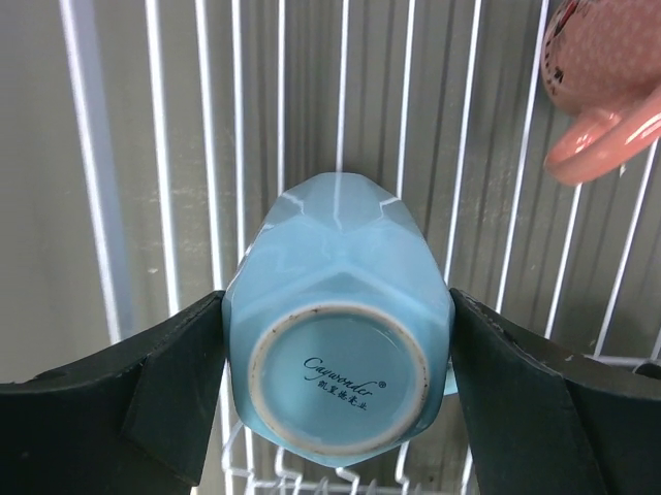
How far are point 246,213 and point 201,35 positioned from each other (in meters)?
0.095

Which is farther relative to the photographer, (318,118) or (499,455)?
(318,118)

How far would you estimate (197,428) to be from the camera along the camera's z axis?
0.113 m

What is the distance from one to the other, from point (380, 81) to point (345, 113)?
0.024 metres

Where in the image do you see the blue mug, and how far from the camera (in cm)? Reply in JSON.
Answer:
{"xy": [336, 258], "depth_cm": 10.8}

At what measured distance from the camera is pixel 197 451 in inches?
4.48

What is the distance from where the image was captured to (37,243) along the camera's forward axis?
0.245 metres

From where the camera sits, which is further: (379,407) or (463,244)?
(463,244)

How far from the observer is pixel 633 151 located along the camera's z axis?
13.5 cm

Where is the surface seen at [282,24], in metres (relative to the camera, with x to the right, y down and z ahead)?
(-0.027, -0.113, 0.202)

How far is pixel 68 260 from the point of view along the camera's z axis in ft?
0.813

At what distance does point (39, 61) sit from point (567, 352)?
27.3cm

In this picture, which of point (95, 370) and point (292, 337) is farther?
point (292, 337)

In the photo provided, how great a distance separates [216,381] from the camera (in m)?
0.130

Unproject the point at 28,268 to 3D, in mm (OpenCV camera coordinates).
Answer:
(-193, 13, 251)

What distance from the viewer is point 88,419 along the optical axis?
0.213 ft

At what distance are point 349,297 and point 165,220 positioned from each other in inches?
6.84

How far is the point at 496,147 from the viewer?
21.6 centimetres
